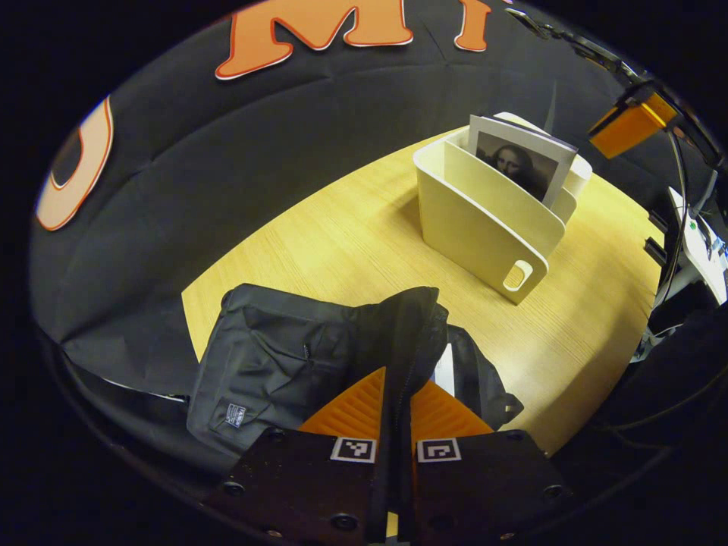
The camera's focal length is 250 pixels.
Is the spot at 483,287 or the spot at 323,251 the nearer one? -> the spot at 483,287
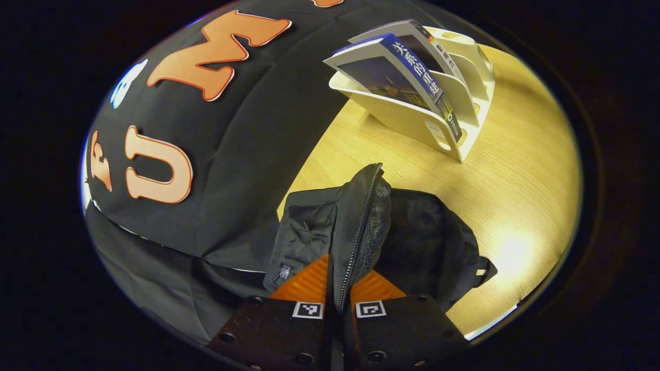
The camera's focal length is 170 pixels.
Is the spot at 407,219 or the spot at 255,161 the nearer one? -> the spot at 407,219
